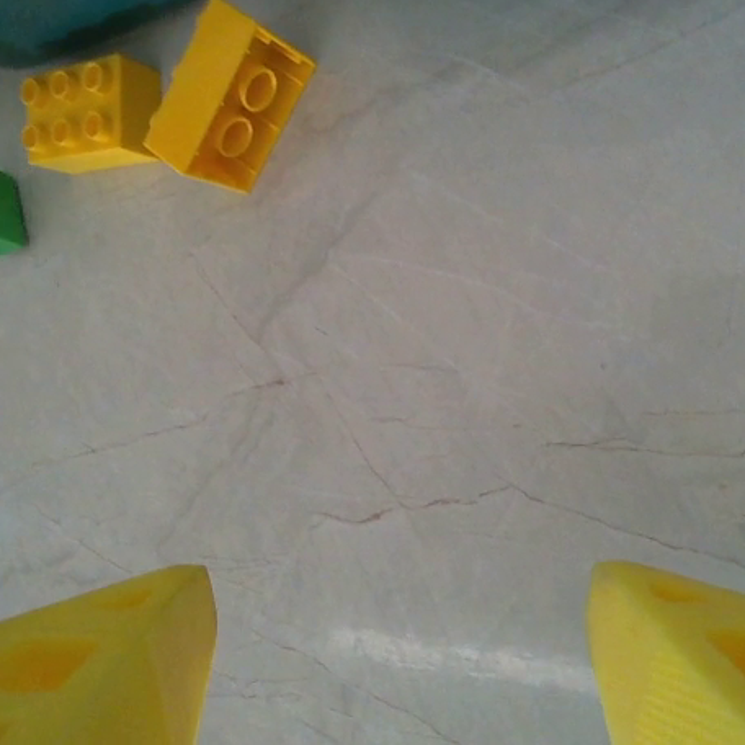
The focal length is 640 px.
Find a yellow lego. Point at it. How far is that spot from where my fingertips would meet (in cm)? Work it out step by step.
Where the fingertips would meet: at (398, 597), depth ~ 9.3 cm
Yellow lego: at (229, 100), depth ~ 18.8 cm
Ahead = object depth - fingertip depth = 18.8 - 9.3 = 9.5 cm
Right of the fingertips ~ -4.8 cm
Down from the fingertips ~ -11.0 cm
Distance = sqrt(ahead**2 + right**2 + down**2) = sqrt(9.5**2 + (-4.8)**2 + (-11.0)**2) = 15.3 cm
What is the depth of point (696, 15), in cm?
15.6
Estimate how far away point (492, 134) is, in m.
0.179
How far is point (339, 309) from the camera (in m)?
0.203
